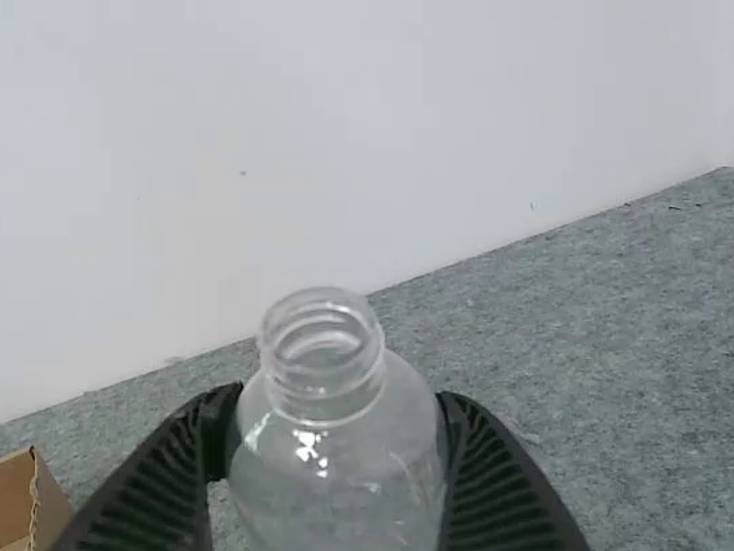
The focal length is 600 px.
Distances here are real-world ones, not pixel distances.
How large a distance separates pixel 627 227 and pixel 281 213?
0.961 ft

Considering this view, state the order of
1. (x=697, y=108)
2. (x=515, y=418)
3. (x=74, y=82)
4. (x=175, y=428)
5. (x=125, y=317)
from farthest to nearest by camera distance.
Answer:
(x=697, y=108)
(x=125, y=317)
(x=74, y=82)
(x=515, y=418)
(x=175, y=428)

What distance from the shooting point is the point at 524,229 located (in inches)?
21.43

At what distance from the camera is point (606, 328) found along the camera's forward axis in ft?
1.320

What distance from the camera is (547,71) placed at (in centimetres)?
48.9

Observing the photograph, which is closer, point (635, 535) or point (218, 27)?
point (635, 535)

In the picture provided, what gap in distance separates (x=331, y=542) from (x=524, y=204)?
0.460 meters

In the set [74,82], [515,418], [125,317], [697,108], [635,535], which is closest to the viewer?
[635,535]

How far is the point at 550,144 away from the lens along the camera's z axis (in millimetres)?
517

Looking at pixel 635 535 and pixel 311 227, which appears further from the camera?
pixel 311 227

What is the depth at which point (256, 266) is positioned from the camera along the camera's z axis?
48.4 cm

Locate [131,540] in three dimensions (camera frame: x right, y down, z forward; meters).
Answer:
(-0.032, 0.037, 0.083)

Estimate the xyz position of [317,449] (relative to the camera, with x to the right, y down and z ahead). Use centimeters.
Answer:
(-0.9, 3.1, 10.8)

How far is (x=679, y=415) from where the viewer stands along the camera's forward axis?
322mm

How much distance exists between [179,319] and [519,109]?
322 millimetres

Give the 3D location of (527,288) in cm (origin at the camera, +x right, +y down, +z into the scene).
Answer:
(12.4, 1.0, 47.1)

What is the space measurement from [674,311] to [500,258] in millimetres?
153

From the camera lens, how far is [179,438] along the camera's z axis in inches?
4.14

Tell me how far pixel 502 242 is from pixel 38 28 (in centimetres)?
38.7

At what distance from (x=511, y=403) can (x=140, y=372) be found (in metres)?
0.298

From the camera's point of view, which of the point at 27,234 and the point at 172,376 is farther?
the point at 172,376

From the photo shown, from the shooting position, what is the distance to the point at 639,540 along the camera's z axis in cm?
26.4

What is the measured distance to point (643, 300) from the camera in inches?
16.60
